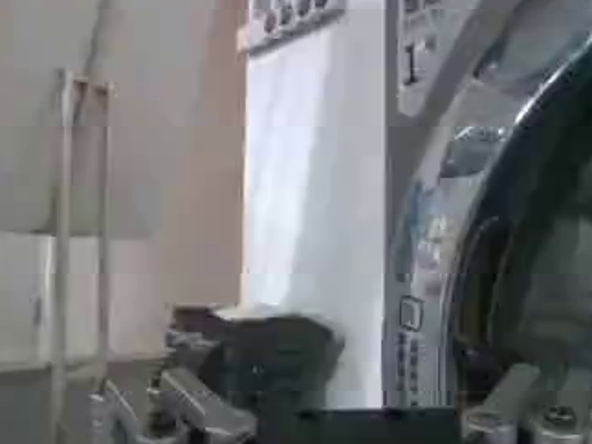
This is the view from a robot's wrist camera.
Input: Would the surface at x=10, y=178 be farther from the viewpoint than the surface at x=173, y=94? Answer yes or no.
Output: no
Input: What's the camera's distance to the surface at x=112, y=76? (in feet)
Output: Close to 4.9 ft.
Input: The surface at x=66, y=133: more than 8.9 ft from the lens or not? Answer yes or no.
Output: no
